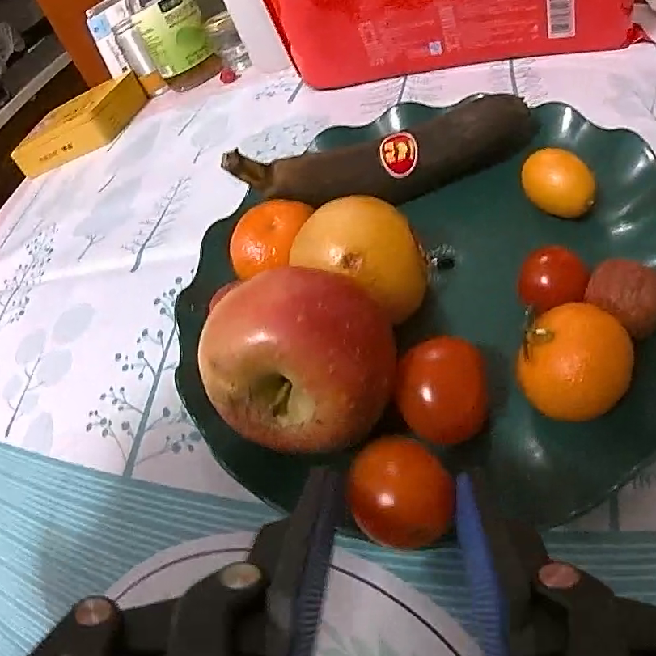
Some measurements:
Tell me the width of the big apple @ (297, 356) in the real world. A rough figure will do. Tell me briefly. Answer: I'd put it at 0.06 m.
camera to the green dish @ (548, 469) distance pls
A rough figure will do. Tell me briefly. Answer: Maybe 0.15 m.
Along the viewing direction, how far away is the big apple @ (297, 356)? A rough figure will do. Tell me briefly. Answer: About 0.14 m.
I need the actual distance from the reddish fruit @ (441, 389) to the green dish @ (548, 469), not the on-screen one. A rough figure will do. Tell me briefly. Answer: About 0.04 m apart.
Looking at this photo, is the reddish fruit @ (441, 389) or the yellow tissue box @ (86, 122) farther from where the picture was taken? Tell me briefly. Answer: The yellow tissue box is the farther one.
